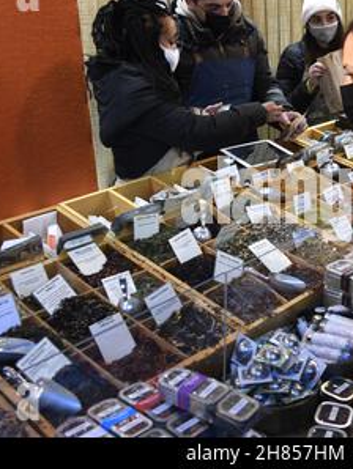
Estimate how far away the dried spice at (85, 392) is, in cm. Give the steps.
Edge pixels: (45, 416), (110, 382)
Real span ≈ 17.0 cm
Span in the image = √((110 - 45)² + (416 - 382)²) = 73 px
Focal length ≈ 630 px
Depth = focal length · real span / span in the image = 630 · 17.0 / 73 = 146.7 cm
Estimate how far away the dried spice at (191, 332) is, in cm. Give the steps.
Edge pixels: (173, 314), (215, 345)
Real span ≈ 14.1 cm
Span in the image = √((215 - 173)² + (345 - 314)²) = 52 px
Depth = focal length · real span / span in the image = 630 · 14.1 / 52 = 170.8 cm
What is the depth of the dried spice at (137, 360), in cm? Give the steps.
Edge pixels: (84, 351), (177, 362)
Real span ≈ 23.5 cm
Span in the image = √((177 - 84)² + (362 - 351)²) = 94 px
Depth = focal length · real span / span in the image = 630 · 23.5 / 94 = 157.5 cm
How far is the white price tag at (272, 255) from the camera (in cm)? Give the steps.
Edge pixels: (256, 241), (285, 270)
Real span ≈ 13.7 cm
Span in the image = √((285 - 256)² + (270 - 241)²) = 41 px
Depth = focal length · real span / span in the image = 630 · 13.7 / 41 = 210.5 cm
